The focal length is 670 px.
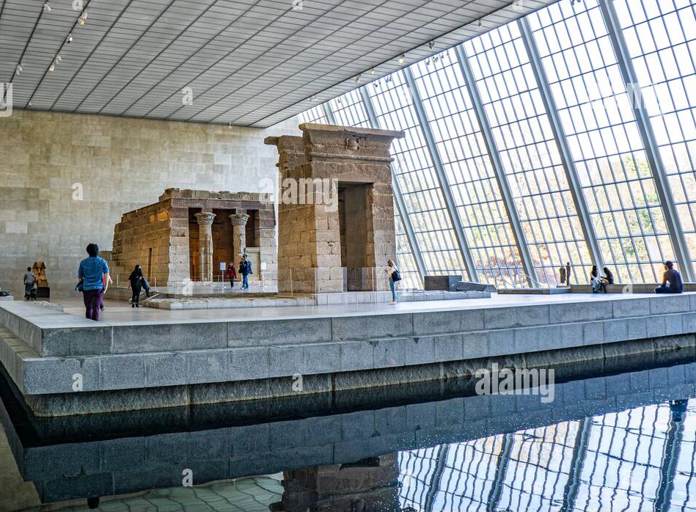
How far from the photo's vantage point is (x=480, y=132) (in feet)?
103

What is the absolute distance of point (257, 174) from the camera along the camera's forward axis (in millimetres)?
42957

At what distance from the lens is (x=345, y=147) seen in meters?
19.1

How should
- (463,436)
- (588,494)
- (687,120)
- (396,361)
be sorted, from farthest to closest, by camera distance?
(687,120), (396,361), (463,436), (588,494)

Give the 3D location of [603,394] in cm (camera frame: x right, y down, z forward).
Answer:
(377, 204, 1033)

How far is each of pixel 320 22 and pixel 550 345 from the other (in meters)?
17.5

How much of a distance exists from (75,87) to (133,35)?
8.36 metres

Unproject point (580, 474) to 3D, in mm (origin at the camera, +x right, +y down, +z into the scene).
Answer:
(2014, 1901, 6093)

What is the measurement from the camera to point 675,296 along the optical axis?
625 inches

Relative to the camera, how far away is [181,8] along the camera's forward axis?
23646mm

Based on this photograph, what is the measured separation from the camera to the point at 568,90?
88.6 feet

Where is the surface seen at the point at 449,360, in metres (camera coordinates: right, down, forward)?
(1.68, 1.75, 11.49)

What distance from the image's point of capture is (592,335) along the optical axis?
13.6 metres

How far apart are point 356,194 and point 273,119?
2348cm

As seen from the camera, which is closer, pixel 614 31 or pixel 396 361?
pixel 396 361

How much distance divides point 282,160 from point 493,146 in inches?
548

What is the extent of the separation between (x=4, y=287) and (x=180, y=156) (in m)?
12.6

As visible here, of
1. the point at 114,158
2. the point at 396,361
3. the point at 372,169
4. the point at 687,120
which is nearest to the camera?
the point at 396,361

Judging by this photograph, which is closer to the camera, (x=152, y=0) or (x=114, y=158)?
(x=152, y=0)

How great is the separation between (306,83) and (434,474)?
30.4m

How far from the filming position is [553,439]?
7514 millimetres

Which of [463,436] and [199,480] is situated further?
[463,436]

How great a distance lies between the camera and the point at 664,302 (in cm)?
1549
